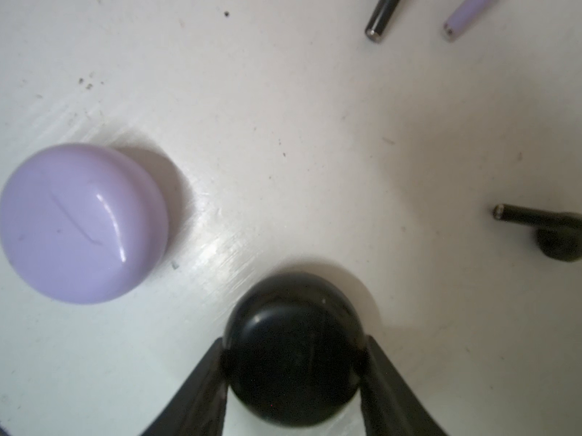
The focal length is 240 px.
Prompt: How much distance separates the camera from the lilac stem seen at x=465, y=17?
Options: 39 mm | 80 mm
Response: 80 mm

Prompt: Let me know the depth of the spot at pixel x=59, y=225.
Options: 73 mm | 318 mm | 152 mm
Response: 73 mm

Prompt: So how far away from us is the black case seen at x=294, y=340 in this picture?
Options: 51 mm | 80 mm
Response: 80 mm

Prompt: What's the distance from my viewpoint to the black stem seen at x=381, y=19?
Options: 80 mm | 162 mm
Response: 80 mm

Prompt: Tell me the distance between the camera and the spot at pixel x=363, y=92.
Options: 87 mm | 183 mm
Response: 87 mm

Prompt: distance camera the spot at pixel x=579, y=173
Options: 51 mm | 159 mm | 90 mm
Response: 90 mm

